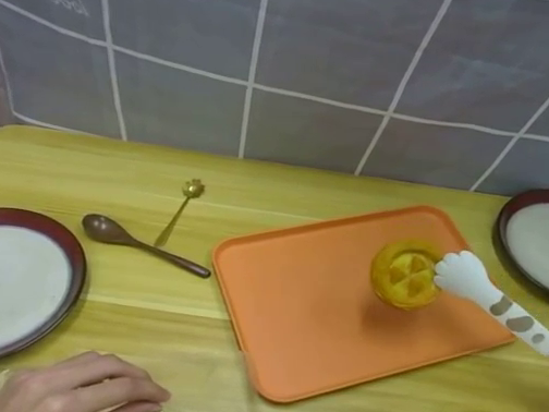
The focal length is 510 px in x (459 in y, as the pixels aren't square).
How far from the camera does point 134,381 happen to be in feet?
1.08

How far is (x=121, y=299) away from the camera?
1.731ft

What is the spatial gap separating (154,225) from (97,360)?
272mm

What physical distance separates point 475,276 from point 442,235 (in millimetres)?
158

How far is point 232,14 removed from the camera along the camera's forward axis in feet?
1.66

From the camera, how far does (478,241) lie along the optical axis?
626mm

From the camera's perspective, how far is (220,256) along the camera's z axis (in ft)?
1.83

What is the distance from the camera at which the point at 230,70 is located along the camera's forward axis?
1.821 ft

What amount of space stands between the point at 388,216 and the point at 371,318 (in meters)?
0.15

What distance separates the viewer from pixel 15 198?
1.944ft

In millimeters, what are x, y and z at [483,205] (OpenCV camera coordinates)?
(284, 1, 686)

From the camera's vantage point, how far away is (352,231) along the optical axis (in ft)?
1.92

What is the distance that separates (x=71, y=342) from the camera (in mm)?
491

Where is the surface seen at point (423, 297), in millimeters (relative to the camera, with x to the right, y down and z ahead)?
(138, 94, 459)

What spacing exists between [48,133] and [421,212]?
19.37 inches

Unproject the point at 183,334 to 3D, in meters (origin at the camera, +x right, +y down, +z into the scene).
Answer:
(-0.092, 0.145, 0.504)

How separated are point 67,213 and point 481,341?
481 mm
